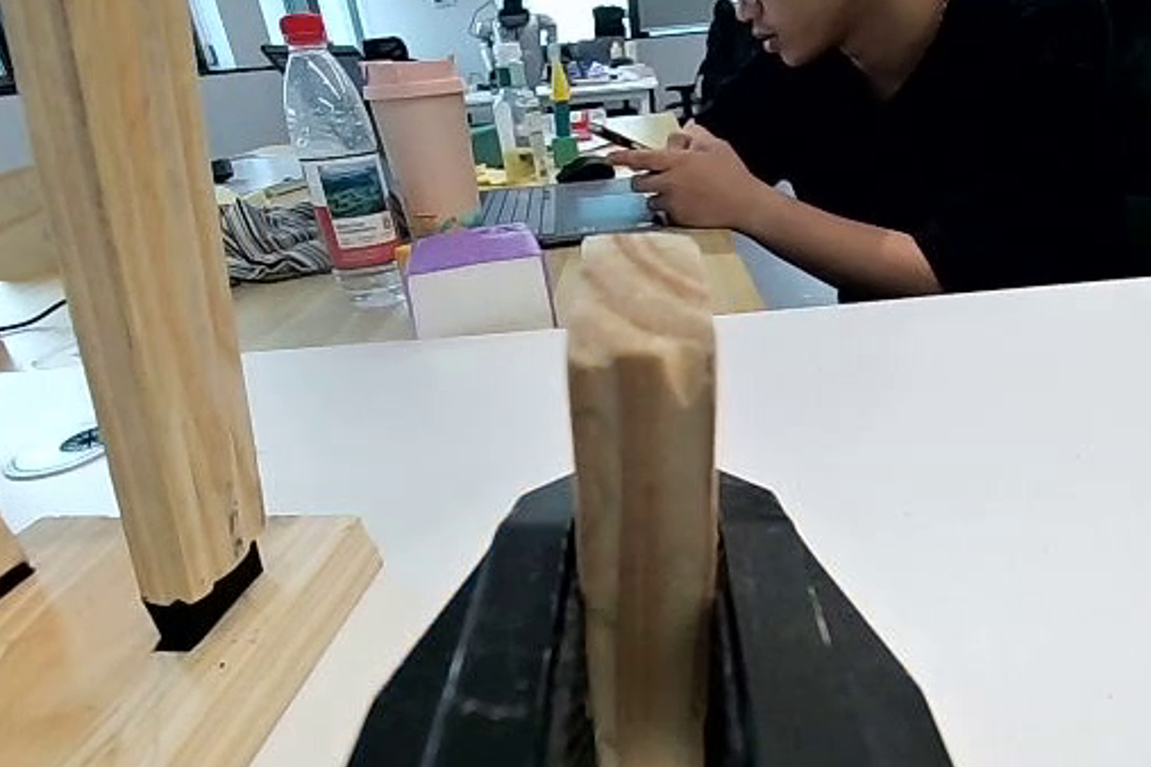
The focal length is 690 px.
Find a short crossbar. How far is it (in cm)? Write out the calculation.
Pixel: (641, 491)
Endpoints: (586, 612), (709, 610)
Size in the image = √((709 - 586)² + (612 - 610)²) = 123 px
Physical size ≈ 1.2 cm
Distance = focal length × physical size / size in the image = 690 × 1.2 / 123 = 6.7 cm
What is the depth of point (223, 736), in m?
0.201
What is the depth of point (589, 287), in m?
0.069
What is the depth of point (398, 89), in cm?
68.2
